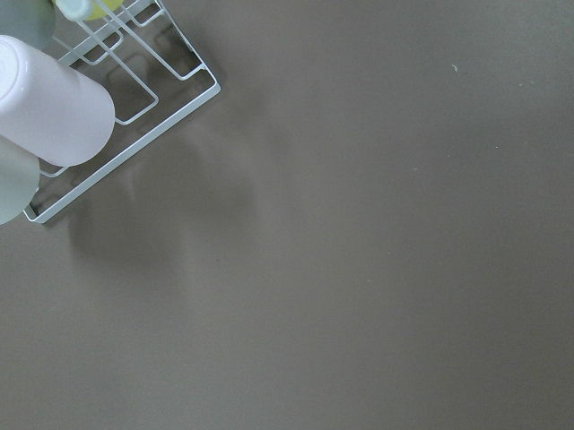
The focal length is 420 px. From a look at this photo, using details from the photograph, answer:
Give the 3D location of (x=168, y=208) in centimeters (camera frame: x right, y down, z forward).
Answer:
(-11.6, -0.9, 40.6)

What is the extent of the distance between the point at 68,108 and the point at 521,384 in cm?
41.1

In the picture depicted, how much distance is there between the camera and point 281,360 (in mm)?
370

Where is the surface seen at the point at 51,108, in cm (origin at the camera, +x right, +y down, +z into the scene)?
(-15.9, -7.3, 28.1)

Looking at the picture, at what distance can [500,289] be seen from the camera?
1.171ft

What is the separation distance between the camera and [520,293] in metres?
0.355

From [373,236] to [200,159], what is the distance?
18.3 centimetres

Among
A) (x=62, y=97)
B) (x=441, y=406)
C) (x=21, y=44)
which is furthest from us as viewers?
(x=441, y=406)

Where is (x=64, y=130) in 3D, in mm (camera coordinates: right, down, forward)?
(-159, -62, 297)

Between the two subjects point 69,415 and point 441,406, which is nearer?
point 441,406

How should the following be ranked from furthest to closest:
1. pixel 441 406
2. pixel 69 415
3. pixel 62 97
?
pixel 69 415 > pixel 441 406 > pixel 62 97

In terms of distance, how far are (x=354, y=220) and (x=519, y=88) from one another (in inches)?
7.69

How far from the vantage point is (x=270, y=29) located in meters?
0.424

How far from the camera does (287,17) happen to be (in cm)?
42.4

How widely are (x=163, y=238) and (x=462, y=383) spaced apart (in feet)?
0.971

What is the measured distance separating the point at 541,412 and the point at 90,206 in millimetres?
446

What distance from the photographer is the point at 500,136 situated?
0.378 metres

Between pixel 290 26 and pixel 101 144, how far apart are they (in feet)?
0.728

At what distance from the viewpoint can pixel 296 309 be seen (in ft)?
1.232

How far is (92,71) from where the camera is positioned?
439 mm

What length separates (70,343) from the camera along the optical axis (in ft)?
1.301

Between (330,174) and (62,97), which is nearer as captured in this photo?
(62,97)

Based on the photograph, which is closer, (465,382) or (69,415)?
(465,382)
